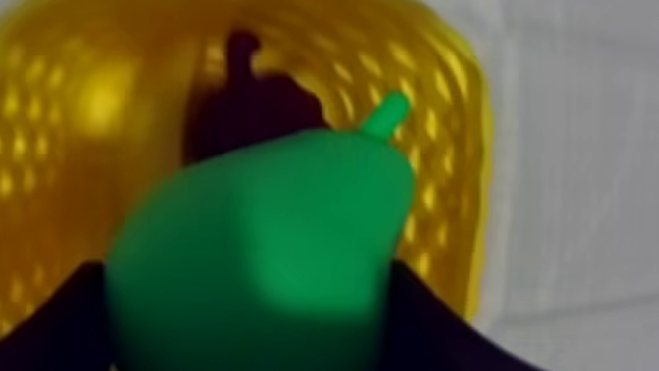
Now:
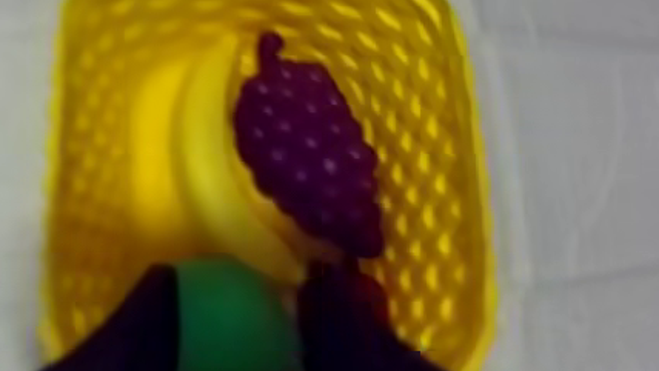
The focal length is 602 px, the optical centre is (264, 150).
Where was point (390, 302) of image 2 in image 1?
hidden
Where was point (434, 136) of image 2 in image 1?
[427, 208]
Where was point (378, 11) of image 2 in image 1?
[389, 43]
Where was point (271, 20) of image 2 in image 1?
[248, 18]
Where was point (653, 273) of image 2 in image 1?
[624, 310]
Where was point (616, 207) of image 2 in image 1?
[605, 240]
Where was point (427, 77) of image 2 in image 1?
[432, 134]
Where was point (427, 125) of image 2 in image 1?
[420, 193]
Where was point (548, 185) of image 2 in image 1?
[540, 215]
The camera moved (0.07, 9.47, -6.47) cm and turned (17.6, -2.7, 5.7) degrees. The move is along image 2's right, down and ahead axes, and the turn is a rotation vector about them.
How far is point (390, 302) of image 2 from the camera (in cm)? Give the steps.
Match in image 1: hidden, so can't triangulate
Depth ≈ 29.3 cm
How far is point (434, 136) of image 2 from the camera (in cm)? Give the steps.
Match in image 1: (427, 208)
Lens distortion: small
With the camera's turn undone = (427, 208) rotated by (-17.6, 2.7, -5.7) degrees = (487, 389)
Parallax in y = 389 - 136 = 253 px
Pixels from centre = 389 - 150 = 239 px
Depth = (focal length × move down - pixels from centre × move ahead) / parallax = (602 × 9.47 - 239 × (-6.47)) / 253 = (5700.94 - (-1546.33)) / 253 = 7247.27 / 253 = 28.6 cm
